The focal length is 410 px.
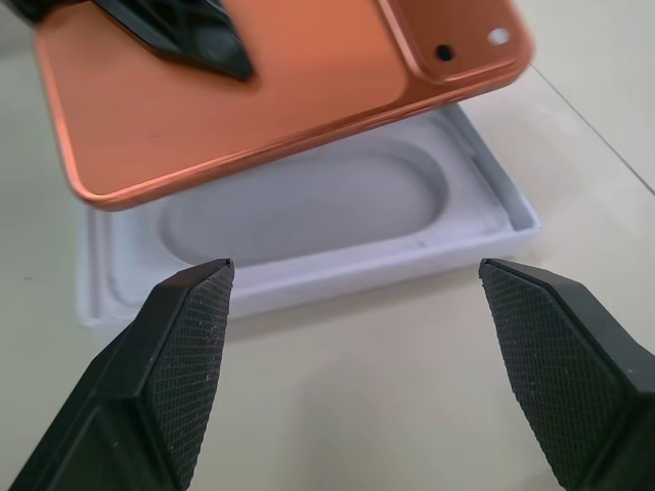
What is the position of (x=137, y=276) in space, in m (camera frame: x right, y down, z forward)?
(-0.072, 0.012, 0.157)

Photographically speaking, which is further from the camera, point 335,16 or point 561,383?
point 335,16

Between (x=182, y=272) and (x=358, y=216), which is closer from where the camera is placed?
(x=182, y=272)

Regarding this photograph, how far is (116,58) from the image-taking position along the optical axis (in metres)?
0.134

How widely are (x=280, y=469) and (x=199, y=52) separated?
0.438 ft

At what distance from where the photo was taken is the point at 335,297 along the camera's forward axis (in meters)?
0.160

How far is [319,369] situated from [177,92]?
10.6cm

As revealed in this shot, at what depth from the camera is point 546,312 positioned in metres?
0.074

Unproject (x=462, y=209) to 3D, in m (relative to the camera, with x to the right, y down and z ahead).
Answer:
(0.066, -0.017, 0.191)

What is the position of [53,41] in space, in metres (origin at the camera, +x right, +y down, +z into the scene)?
(-0.089, -0.068, 0.133)

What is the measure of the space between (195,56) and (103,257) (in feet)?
0.281

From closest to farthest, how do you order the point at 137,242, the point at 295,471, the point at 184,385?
the point at 184,385 < the point at 295,471 < the point at 137,242

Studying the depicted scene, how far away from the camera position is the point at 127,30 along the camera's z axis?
133 mm

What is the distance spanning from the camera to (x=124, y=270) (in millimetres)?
158

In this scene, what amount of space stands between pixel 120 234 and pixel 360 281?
0.101 metres

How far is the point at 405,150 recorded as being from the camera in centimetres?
21.3

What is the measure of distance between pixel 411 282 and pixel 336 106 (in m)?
0.077

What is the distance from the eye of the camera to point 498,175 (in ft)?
0.655

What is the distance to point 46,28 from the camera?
13.3 centimetres

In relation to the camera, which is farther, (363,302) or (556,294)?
(363,302)

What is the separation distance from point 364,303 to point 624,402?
107 mm

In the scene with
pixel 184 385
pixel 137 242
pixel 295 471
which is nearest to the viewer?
pixel 184 385

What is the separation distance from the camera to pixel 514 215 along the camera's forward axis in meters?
0.191
